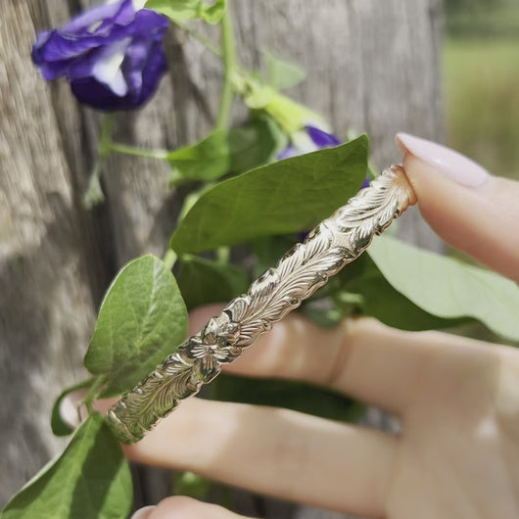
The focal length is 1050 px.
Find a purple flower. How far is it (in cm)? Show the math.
Position in the image: (308, 142)
Edge pixels: (277, 156), (334, 135)
Span in the image = √((334 - 277)² + (156 - 135)²) = 61 px
True span ≈ 1.4 cm
Distance from the camera = focal length · true span / span in the image = 1050 · 1.4 / 61 = 24.1 cm
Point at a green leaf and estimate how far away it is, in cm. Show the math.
Position in the image: (274, 198)
Edge pixels: (170, 241), (366, 161)
Span in the image = √((366 - 170)² + (241 - 161)²) = 212 px
True span ≈ 4.5 cm
Distance from the camera = focal length · true span / span in the image = 1050 · 4.5 / 212 = 22.3 cm
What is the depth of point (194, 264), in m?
0.245
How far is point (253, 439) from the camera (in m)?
0.262
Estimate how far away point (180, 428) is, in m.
0.257
